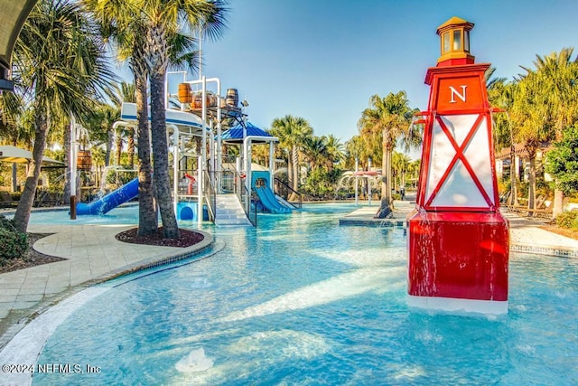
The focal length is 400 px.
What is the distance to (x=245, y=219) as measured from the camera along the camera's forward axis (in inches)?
621

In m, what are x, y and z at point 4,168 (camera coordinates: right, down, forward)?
(-28.19, -2.42, 39.78)

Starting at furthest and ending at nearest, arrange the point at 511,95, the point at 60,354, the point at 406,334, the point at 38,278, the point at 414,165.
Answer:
the point at 414,165, the point at 511,95, the point at 38,278, the point at 406,334, the point at 60,354

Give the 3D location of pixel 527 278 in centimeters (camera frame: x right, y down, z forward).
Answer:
(438, 157, 734)

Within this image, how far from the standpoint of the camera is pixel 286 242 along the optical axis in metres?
11.6

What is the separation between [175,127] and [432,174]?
1358cm

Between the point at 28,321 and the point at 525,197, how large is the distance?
2588cm

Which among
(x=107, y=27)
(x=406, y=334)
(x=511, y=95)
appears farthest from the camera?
(x=511, y=95)

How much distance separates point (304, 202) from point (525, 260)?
2454 centimetres

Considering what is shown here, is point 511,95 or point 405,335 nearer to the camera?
point 405,335

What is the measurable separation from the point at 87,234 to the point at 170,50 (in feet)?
19.2

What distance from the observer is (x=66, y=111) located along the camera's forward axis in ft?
26.9

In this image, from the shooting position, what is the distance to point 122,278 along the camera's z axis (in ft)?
22.4

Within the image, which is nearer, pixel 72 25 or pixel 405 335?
pixel 405 335

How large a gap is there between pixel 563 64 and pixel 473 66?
1140 centimetres

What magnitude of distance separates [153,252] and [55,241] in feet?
10.5

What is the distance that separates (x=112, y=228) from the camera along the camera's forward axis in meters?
13.3

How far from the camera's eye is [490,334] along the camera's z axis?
188 inches

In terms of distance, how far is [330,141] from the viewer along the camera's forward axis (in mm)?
48750

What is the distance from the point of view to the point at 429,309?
5.47 meters

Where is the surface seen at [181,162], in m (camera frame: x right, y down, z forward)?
(-5.28, -1.51, 19.77)

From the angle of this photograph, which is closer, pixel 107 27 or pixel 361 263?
pixel 361 263

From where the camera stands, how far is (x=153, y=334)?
469cm
